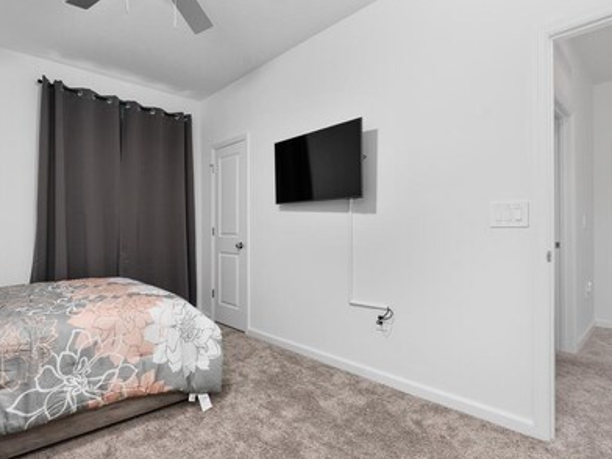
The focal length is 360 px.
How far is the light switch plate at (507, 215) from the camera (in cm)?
184.6
